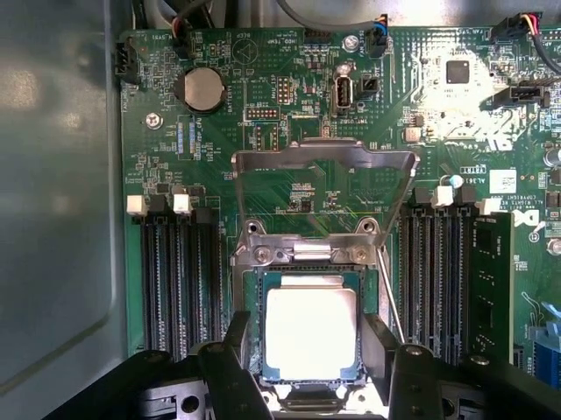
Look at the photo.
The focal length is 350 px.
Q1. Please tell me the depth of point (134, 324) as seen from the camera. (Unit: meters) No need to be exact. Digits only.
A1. 0.17

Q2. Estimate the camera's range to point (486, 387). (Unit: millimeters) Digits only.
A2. 87

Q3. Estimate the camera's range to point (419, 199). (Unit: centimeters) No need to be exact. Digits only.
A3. 15

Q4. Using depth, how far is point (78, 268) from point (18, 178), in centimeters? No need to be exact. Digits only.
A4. 4

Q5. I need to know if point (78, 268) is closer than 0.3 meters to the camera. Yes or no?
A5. yes

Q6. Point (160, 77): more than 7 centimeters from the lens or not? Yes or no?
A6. yes

